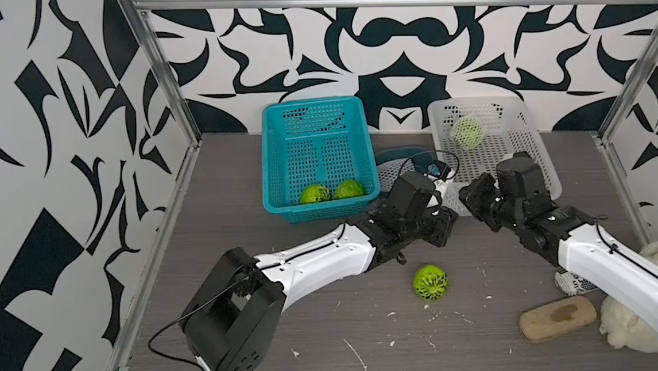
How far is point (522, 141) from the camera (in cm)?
114.2
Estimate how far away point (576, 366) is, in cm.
84.8
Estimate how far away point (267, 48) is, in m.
1.065
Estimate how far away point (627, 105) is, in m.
1.163
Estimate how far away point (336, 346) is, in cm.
86.9
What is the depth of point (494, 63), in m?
1.101
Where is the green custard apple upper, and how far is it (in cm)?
(430, 283), 88.0 cm
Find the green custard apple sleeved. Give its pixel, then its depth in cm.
(467, 133), 113.1 cm
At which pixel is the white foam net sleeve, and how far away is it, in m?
(467, 132), 1.128 m
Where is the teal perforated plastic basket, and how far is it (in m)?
(306, 142), 1.201 m
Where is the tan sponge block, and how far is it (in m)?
(537, 322), 0.861 m
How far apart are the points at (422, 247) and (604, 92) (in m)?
0.739
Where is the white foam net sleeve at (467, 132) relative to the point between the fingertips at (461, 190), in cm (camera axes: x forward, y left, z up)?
26.1, -6.3, 14.5
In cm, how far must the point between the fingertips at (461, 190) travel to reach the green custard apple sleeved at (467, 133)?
30.6
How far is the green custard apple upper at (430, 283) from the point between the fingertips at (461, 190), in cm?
19.8
